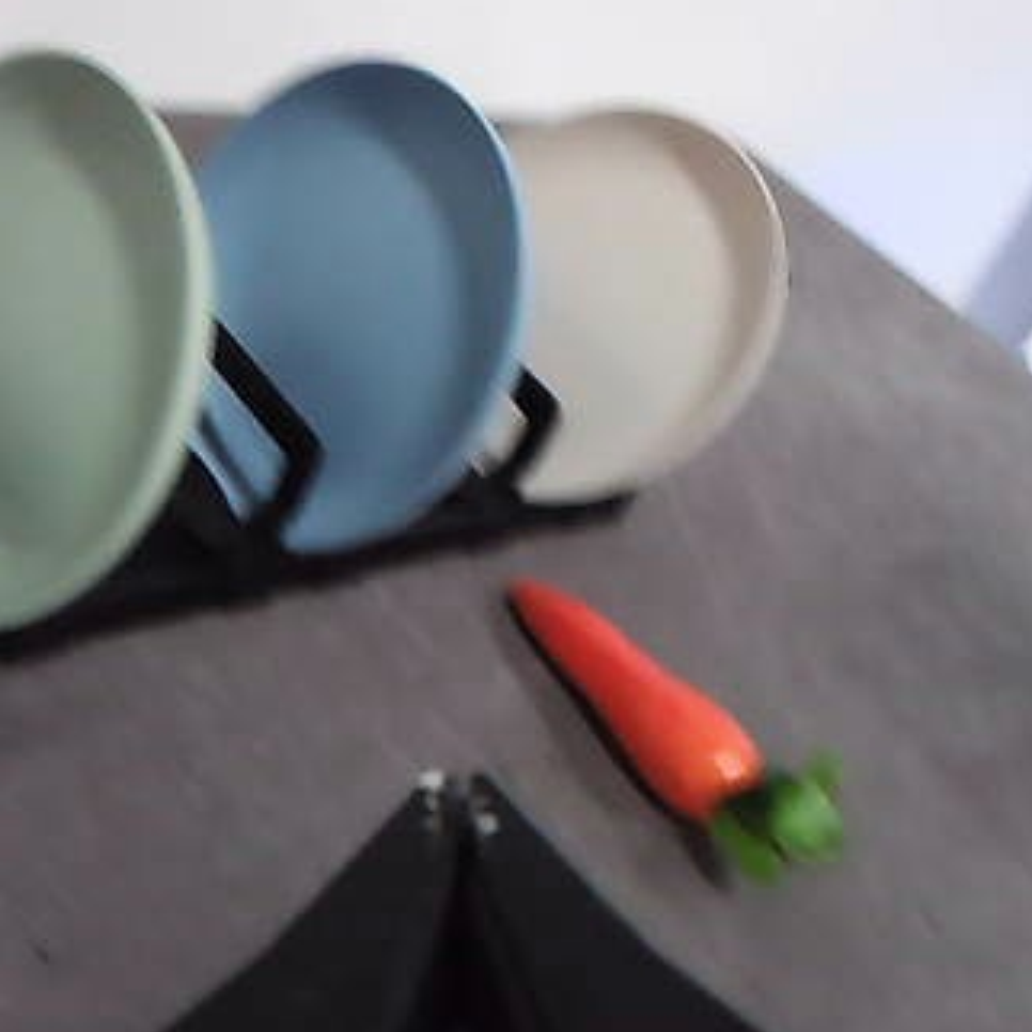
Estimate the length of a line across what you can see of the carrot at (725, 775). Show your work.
Real span ~ 14.1 cm
Opposite edges: (549, 665), (837, 845)
Span in the image = sqrt((837 - 549)**2 + (845 - 665)**2) = 340 px
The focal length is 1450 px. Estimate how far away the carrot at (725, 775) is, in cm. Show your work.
Distance from the camera = focal length * real span / span in the image = 1450 * 14.1 / 340 = 60.1 cm
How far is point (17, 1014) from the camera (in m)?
0.42
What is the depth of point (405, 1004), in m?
0.10
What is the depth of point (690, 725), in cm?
57.2
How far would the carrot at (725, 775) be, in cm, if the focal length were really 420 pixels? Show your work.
Distance from the camera = focal length * real span / span in the image = 420 * 14.1 / 340 = 17.4 cm
